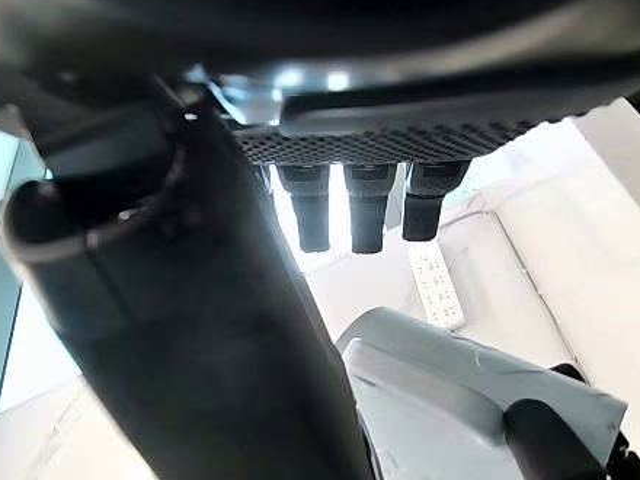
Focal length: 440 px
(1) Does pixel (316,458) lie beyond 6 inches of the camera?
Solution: no
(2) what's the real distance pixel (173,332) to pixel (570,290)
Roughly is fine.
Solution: about 28 inches
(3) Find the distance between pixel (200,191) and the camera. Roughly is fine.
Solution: about 2 inches
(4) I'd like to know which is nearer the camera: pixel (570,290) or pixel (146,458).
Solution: pixel (146,458)
